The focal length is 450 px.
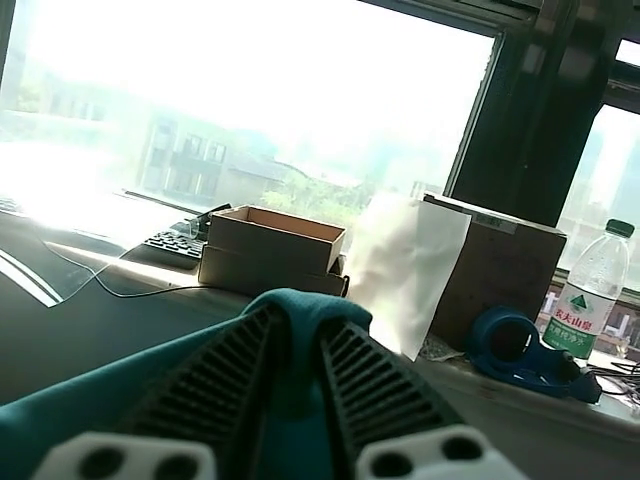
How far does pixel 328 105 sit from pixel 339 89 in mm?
42

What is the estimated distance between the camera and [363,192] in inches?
41.34

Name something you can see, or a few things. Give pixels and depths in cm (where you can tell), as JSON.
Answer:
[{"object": "window", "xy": [249, 99]}, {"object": "cardboard box", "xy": [272, 251], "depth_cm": 60.2}]

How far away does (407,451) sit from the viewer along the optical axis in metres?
0.076

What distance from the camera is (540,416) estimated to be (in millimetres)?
584

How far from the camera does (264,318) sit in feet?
0.403

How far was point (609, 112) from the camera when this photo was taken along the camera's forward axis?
0.956 metres

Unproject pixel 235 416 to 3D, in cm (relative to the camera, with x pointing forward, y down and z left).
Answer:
(9.0, 3.6, 1.6)

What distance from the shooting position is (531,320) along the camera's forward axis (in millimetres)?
667

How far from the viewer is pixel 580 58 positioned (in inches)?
32.90

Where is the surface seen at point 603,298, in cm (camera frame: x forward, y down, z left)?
(66.7, 9.4, -42.1)

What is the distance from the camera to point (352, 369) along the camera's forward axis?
10.2cm

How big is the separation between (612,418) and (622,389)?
11.7cm

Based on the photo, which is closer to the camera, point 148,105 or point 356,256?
point 356,256

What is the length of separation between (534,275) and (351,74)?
59.2cm

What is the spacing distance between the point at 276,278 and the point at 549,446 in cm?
41.5

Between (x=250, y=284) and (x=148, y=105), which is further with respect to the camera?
(x=148, y=105)

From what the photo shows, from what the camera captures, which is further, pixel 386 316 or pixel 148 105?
pixel 148 105
